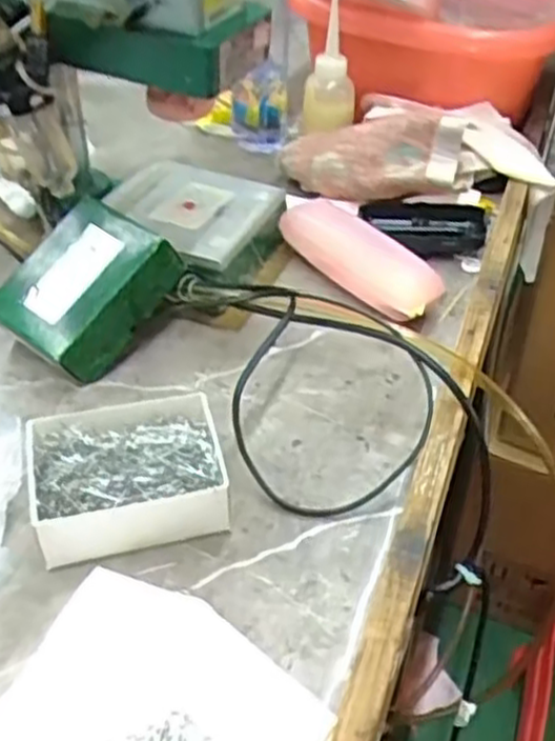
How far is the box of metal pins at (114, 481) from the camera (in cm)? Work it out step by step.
Endpoints: (29, 497), (223, 455)
Actual span ≈ 11.2 cm
Span in the image = √((223 - 29)² + (497 - 455)²) = 198 px
Focal length ≈ 790 px
Depth = focal length × actual span / span in the image = 790 × 11.2 / 198 = 44.7 cm
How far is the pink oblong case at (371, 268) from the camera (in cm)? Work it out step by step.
Endpoints: (287, 207), (432, 304)
Actual span ≈ 13.9 cm
Span in the image = √((432 - 287)² + (304 - 207)²) = 174 px
Depth = focal length × actual span / span in the image = 790 × 13.9 / 174 = 63.1 cm
